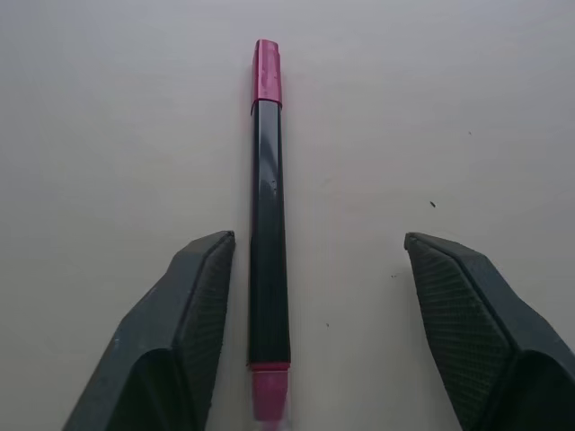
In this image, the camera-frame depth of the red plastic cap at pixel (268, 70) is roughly 12 cm.
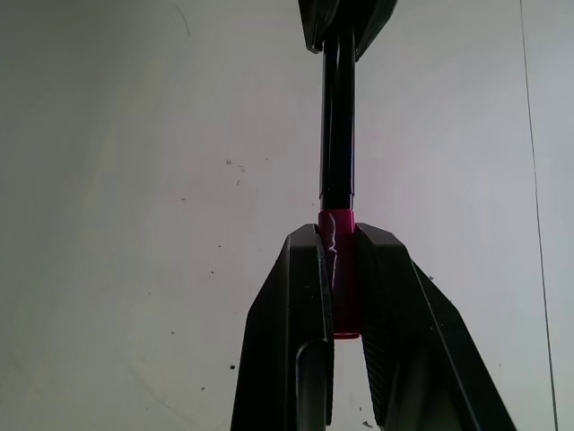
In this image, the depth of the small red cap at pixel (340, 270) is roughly 9 cm.
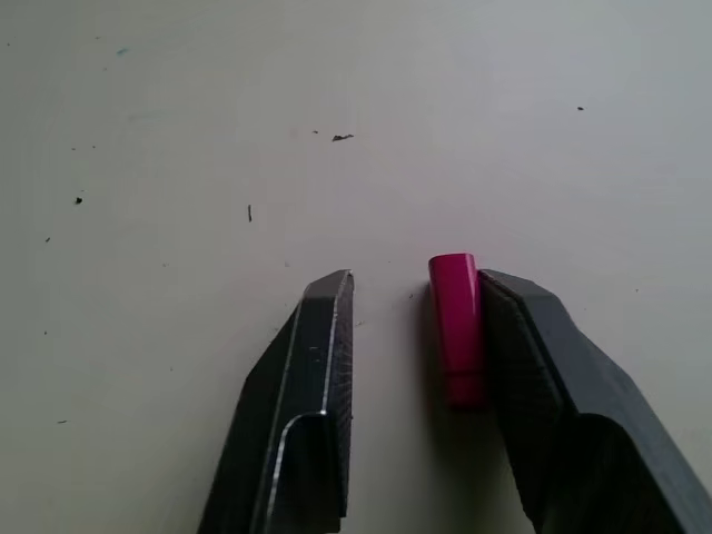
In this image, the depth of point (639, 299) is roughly 10 cm.
